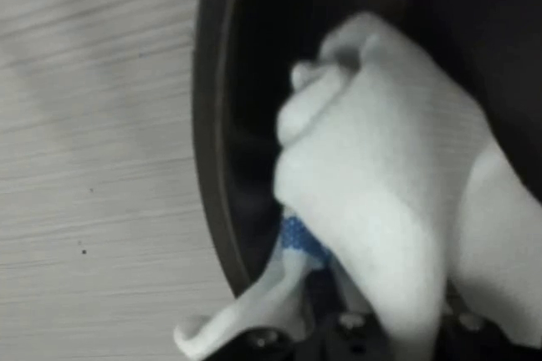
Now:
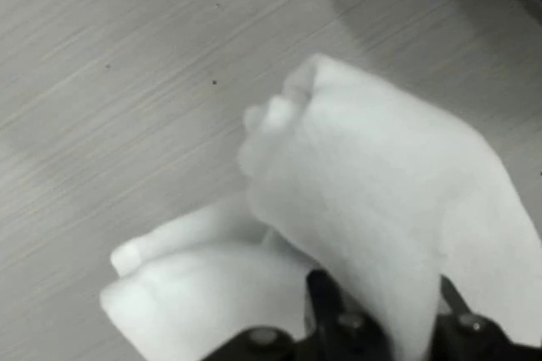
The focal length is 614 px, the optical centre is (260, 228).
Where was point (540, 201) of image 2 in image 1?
out of view
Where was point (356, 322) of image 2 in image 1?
on the gripper
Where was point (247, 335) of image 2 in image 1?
on the gripper
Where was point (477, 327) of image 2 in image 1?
on the gripper
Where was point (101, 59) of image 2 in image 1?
out of view
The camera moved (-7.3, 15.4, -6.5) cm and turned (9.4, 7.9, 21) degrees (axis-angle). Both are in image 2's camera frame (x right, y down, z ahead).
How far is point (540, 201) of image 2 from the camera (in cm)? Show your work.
Match in image 1: out of view, so can't triangulate
Depth by eye ≈ 37.3 cm
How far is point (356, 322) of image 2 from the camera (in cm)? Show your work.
Match in image 1: it moves with the camera, so can't triangulate
Depth by eye ≈ 12.8 cm
